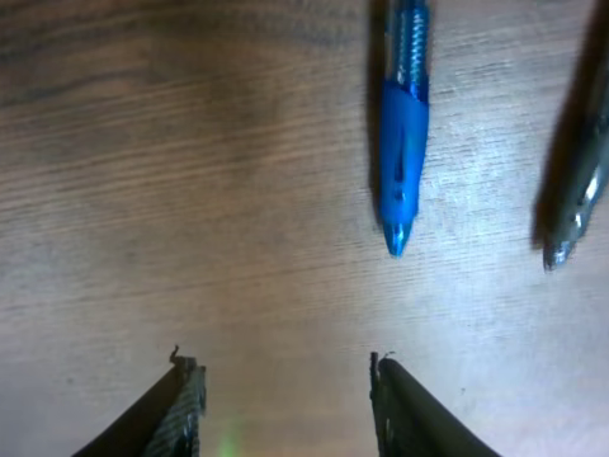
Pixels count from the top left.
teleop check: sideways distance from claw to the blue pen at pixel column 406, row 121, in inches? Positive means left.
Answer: -1.1
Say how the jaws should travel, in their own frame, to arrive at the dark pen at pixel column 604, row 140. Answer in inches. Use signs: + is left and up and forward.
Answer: [-3.2, 1.9, 1.3]
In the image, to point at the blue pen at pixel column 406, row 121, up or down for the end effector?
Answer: up
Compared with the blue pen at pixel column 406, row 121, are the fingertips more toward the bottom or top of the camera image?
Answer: bottom
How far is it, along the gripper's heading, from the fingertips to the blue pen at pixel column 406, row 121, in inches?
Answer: 1.1
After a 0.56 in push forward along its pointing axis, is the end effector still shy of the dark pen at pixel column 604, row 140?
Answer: yes
